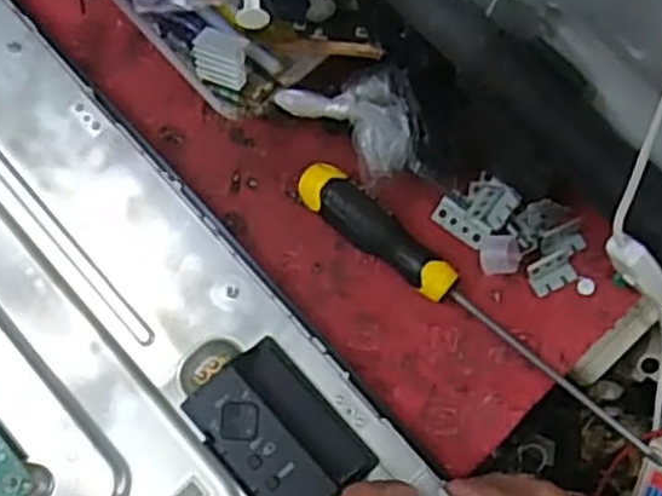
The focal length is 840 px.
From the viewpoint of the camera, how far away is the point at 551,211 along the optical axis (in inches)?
18.65

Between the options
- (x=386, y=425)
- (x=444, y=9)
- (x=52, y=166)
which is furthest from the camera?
(x=52, y=166)

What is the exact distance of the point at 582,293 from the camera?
46.5 cm

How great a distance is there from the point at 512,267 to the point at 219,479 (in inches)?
7.64

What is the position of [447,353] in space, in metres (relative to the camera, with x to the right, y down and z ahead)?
(0.065, 0.059, 0.470)

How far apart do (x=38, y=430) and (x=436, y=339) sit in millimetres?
221

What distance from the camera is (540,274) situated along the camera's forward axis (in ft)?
1.53

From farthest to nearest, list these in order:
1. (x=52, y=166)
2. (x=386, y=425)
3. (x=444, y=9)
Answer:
1. (x=52, y=166)
2. (x=386, y=425)
3. (x=444, y=9)

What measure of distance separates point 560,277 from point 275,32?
0.21 m

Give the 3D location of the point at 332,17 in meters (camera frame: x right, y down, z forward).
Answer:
(0.001, -0.127, 0.466)

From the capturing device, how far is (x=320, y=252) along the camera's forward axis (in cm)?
48.7

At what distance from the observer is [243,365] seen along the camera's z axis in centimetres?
45.7

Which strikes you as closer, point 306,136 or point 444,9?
point 444,9

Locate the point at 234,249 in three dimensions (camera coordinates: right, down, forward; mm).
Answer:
(-54, 1, 483)

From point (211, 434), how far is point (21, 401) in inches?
4.49

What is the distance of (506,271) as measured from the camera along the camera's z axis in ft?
1.50

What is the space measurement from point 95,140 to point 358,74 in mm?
159

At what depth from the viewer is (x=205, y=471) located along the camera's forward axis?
1.508 feet

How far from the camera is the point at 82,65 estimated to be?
0.54 m

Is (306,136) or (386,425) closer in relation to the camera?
(386,425)

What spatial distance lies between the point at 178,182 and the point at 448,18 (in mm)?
189

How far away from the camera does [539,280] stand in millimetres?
467

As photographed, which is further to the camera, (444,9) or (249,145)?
(249,145)
